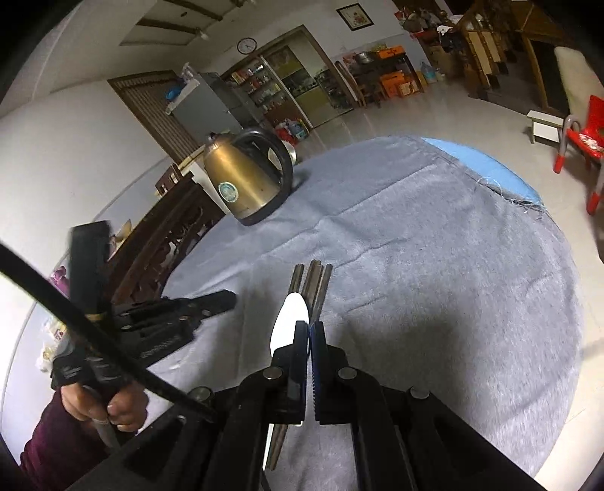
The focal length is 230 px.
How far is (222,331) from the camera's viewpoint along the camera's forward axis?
326 millimetres

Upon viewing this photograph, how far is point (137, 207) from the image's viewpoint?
5.159ft

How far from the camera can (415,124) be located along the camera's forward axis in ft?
5.979

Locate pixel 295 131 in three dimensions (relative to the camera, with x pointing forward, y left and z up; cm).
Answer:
(361.0, 18.7, 238.4)

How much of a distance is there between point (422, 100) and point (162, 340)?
11.489 ft

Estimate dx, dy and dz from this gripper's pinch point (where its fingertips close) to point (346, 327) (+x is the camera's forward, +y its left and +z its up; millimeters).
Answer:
(92, -39, -23)

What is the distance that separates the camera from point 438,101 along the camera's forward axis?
2005 mm

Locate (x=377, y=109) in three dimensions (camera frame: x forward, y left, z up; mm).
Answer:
(2802, -1085, 2377)

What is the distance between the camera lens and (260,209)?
19.51 inches

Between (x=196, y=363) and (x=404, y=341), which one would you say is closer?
(x=404, y=341)

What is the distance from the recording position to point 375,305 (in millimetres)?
219

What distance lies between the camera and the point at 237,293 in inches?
14.50

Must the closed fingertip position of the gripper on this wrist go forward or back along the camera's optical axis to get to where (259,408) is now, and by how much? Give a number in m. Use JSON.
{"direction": "back", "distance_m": 0.067}

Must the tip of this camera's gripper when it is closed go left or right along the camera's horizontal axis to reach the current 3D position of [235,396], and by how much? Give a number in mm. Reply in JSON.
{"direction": "left", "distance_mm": 25}

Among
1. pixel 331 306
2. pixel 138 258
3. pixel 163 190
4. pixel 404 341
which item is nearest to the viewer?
pixel 404 341

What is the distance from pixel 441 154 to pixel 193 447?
1.453 ft

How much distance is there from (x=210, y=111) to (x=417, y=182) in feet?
9.595

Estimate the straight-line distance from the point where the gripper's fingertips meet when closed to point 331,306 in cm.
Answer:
12.3

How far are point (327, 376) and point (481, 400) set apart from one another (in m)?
0.133

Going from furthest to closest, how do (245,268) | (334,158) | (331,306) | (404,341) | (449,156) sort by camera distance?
(334,158) > (245,268) > (449,156) > (331,306) > (404,341)

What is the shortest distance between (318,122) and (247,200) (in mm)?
4508

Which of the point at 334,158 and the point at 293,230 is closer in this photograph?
the point at 293,230

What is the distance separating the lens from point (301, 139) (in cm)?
367.0

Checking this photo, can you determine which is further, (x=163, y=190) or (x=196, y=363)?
(x=163, y=190)

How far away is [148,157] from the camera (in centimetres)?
177.8

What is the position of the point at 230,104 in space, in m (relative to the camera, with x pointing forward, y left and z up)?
(2.339, 0.969, 2.094)
